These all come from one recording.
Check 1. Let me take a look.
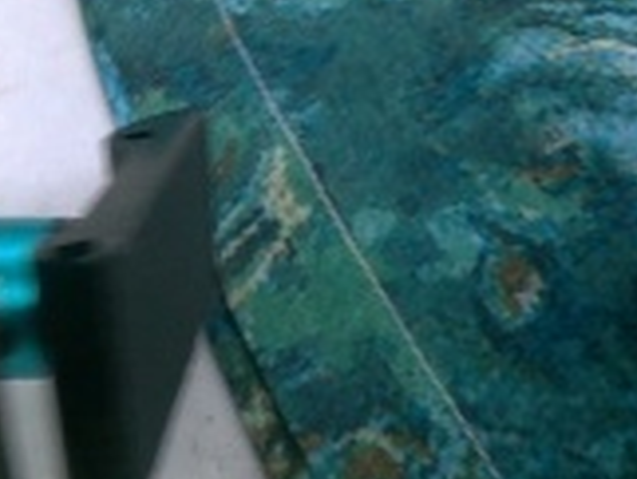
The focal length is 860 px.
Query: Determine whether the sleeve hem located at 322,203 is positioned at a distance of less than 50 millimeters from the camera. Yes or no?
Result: no
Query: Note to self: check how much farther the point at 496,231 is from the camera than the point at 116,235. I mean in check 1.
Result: 40 millimeters
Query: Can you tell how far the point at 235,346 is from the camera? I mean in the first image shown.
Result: 109 millimeters
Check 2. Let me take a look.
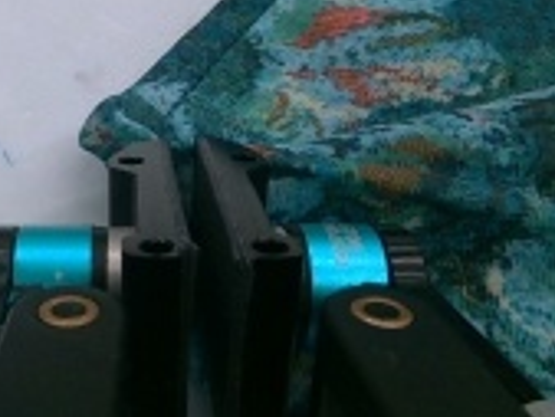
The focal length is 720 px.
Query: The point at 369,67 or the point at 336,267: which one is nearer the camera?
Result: the point at 336,267
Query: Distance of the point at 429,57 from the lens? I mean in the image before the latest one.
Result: 124 millimeters
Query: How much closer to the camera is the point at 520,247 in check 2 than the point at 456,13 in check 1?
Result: 31 millimeters
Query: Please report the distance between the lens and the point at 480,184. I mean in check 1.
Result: 115 millimeters
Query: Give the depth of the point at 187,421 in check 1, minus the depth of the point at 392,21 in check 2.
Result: -25 millimeters
